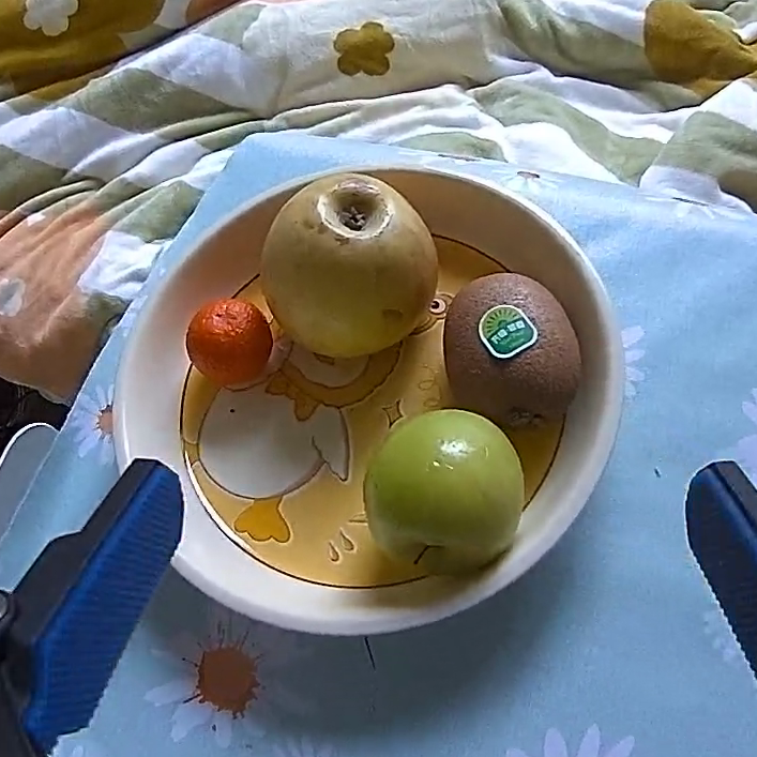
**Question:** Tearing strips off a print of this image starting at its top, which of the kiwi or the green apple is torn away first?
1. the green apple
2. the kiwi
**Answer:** 2.

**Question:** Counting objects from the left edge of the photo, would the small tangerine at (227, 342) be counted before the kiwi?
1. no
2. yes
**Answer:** 2.

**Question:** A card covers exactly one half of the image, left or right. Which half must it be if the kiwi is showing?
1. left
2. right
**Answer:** 1.

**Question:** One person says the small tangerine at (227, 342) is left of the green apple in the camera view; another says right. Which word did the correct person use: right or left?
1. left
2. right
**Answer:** 1.

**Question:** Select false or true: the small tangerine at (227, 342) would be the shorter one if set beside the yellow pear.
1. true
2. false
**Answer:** 1.

